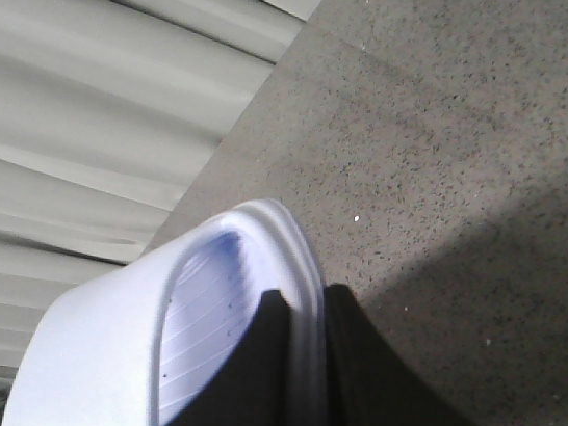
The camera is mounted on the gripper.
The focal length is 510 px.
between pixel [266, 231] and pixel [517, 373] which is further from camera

Pixel [517, 373] is further away.

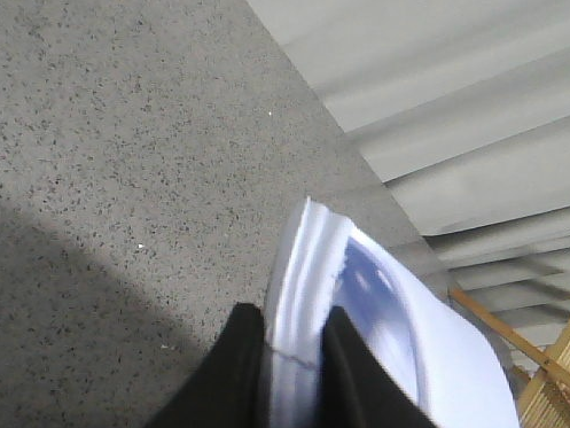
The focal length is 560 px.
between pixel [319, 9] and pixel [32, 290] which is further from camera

Pixel [319, 9] is further away.

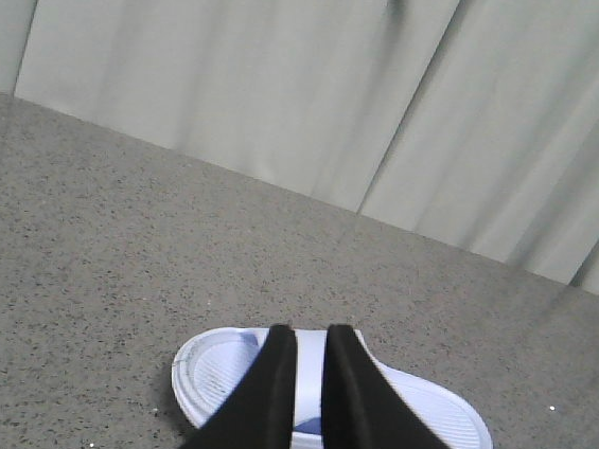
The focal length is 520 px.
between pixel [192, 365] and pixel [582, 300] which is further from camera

Pixel [582, 300] is further away.

